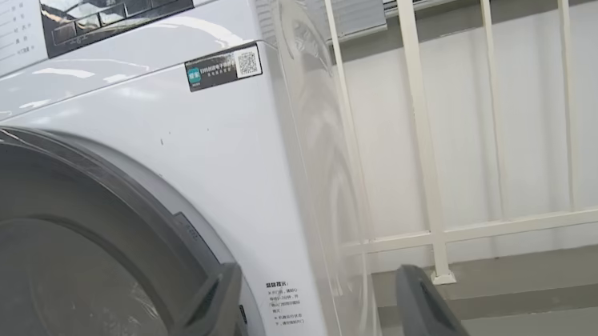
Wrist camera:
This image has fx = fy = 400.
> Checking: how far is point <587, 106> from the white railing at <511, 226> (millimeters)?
349 mm
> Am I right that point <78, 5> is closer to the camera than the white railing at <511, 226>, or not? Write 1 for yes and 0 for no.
1
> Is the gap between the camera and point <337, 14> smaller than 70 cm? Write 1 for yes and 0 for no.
0
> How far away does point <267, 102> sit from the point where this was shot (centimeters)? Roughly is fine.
33 cm
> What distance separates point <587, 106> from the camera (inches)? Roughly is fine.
39 in
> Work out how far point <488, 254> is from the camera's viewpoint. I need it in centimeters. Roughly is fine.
115 cm
